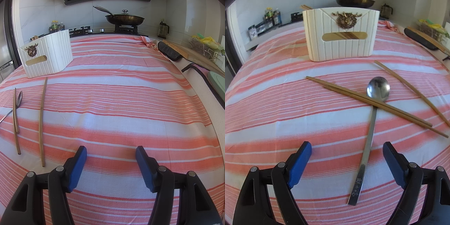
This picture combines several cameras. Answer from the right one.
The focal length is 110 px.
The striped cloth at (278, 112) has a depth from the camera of 0.148 m.
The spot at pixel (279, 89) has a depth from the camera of 0.175 m.
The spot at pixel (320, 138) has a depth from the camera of 0.126 m.
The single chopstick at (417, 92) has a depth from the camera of 0.159 m.
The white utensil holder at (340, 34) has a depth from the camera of 0.174 m.
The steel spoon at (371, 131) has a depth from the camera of 0.127 m.
